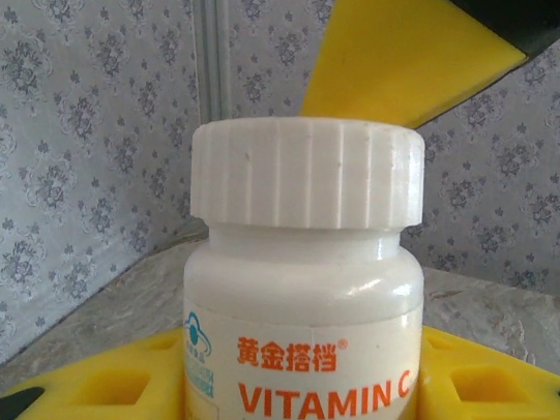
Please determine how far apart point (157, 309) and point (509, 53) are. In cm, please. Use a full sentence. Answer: In the real scene, point (157, 309) and point (509, 53) are separated by 50.0 centimetres, point to point.
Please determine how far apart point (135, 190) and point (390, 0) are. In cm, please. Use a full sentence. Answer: In the real scene, point (135, 190) and point (390, 0) are separated by 53.8 centimetres, point to point.
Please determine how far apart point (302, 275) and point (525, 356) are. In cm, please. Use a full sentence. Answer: In the real scene, point (302, 275) and point (525, 356) are separated by 51.0 centimetres, point to point.
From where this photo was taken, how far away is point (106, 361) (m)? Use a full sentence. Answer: The range from the camera to point (106, 361) is 0.073 metres.
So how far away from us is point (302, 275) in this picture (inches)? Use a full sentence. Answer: Point (302, 275) lies at roughly 2.2 inches from the camera.
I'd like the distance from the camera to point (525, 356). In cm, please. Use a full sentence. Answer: Point (525, 356) has a depth from the camera of 45.6 centimetres.
